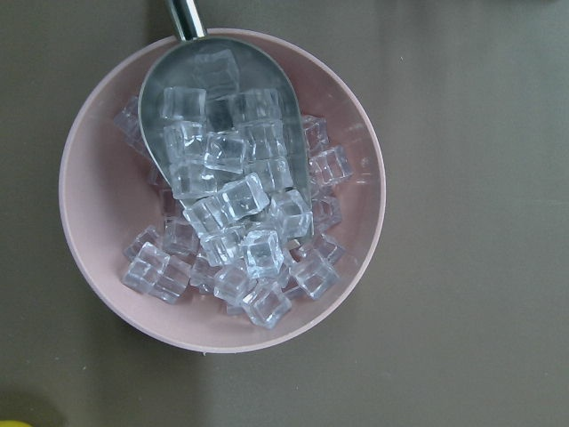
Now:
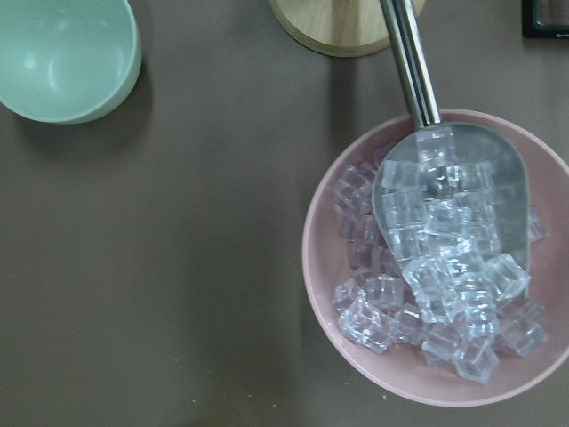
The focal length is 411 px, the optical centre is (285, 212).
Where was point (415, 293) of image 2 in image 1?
[199, 234]
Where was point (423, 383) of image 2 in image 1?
[212, 331]
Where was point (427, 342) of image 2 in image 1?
[217, 288]
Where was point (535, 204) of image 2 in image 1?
[340, 142]
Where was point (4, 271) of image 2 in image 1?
out of view
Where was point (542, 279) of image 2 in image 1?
[348, 221]
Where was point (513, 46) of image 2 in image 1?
out of view
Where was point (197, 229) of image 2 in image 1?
out of view
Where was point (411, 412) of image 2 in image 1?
[233, 367]
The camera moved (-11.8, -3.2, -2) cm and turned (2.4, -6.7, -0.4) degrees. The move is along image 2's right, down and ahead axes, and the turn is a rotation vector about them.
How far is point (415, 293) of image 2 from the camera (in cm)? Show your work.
Match in image 1: (199, 234)
Lens distortion: small
Without the rotation = (199, 234) rotated by (-2.4, 6.7, 0.4) degrees = (248, 250)
Shift in x = 248 - 415 = -167 px
Pixels from centre = 248 - 285 = -37 px
Depth = (focal length × move right - pixels from centre × move ahead) / shift = (411 × (-11.8) - (-37) × (-2)) / (-167) = (-4849.8 - 74) / (-167) = -4923.8 / (-167) = 29.5 cm
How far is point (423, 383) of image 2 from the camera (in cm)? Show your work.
Match in image 1: (212, 331)
Lens distortion: small
Without the rotation = (212, 331) rotated by (-2.4, 6.7, 0.4) degrees = (259, 348)
Shift in x = 259 - 423 = -164 px
Pixels from centre = 259 - 285 = -26 px
Depth = (focal length × move right - pixels from centre × move ahead) / shift = (411 × (-11.8) - (-26) × (-2)) / (-164) = (-4849.8 - 52) / (-164) = -4901.8 / (-164) = 29.9 cm
